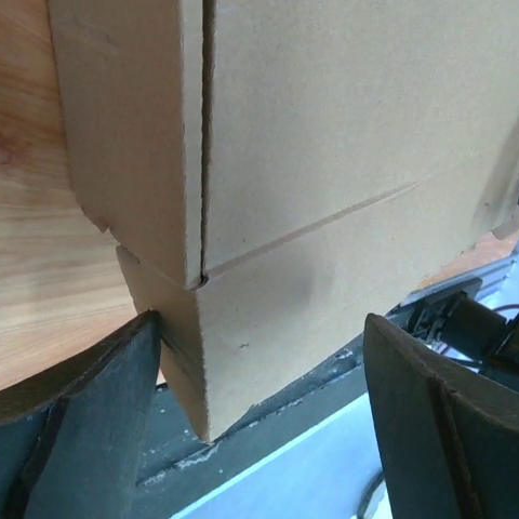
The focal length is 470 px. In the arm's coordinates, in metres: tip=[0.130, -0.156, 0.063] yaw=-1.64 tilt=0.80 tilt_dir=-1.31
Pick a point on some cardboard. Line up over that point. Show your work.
Cardboard: at (290, 181)
Spot straight below the gripper: (261, 318)
Error right in the image ~ 0.006 m
Error up in the image ~ 0.049 m
Image right, in the arm's axes = (cos(yaw), sin(yaw)) = (cos(-1.64), sin(-1.64)) = (-0.069, -0.998)
Image up, in the arm's axes = (-sin(yaw), cos(yaw)) = (0.998, -0.069)
Move = error right * image right + error up * image up = 0.006 * (-0.069, -0.998) + 0.049 * (0.998, -0.069) = (0.048, -0.009) m
New position = tip + move = (0.130, -0.156) + (0.048, -0.009) = (0.178, -0.165) m
Distance to move = sqrt(0.048**2 + (-0.009)**2) = 0.049 m
Lined up before the move (within 0.02 m)? 0.049 >= 0.02, so no
